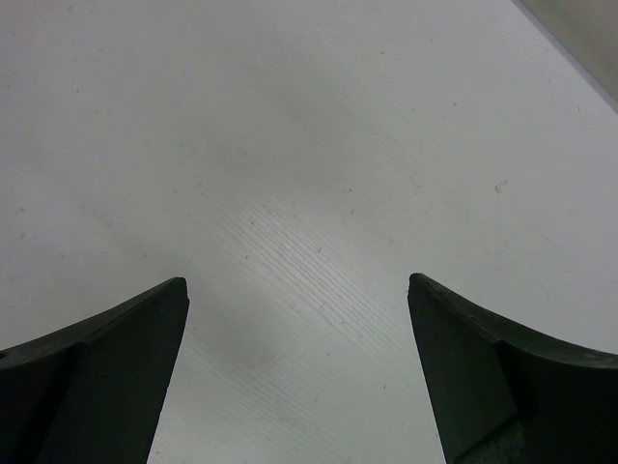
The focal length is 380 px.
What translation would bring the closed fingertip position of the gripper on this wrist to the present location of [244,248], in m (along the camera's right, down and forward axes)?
(-0.047, -0.008, 0.155)

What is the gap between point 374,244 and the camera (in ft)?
1.091

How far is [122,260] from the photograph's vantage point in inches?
11.07

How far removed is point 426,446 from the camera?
0.324 m

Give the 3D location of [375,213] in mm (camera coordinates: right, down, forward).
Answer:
(56, -19, 336)

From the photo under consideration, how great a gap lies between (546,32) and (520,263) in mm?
257

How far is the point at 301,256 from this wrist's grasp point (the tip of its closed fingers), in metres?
0.166

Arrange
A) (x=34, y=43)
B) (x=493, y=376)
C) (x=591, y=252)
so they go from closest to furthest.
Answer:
(x=493, y=376), (x=34, y=43), (x=591, y=252)

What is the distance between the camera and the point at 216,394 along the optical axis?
0.287 meters

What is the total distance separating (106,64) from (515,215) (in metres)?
0.386

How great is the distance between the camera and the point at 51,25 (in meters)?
0.287

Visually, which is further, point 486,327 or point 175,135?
point 175,135

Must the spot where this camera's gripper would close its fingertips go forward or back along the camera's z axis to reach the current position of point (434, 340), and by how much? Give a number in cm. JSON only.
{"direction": "back", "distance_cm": 3.2}

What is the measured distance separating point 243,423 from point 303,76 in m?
0.289

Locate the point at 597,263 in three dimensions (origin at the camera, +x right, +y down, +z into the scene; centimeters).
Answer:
(29.8, 3.0, 39.3)

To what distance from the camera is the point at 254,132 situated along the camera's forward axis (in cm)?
31.7

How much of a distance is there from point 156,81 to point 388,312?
0.269 m

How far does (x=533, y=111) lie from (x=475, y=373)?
1.298ft

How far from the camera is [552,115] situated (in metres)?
0.400

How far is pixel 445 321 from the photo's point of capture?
0.351 ft

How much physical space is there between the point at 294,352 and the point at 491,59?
0.347 metres

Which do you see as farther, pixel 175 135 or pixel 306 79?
pixel 306 79

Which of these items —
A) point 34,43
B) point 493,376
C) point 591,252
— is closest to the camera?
point 493,376

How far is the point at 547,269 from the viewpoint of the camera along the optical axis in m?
0.376

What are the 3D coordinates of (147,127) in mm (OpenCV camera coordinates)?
(-128, -84, 296)

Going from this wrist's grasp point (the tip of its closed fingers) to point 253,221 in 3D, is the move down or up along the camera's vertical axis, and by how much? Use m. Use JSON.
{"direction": "up", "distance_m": 0.030}

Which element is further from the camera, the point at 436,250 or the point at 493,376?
the point at 436,250
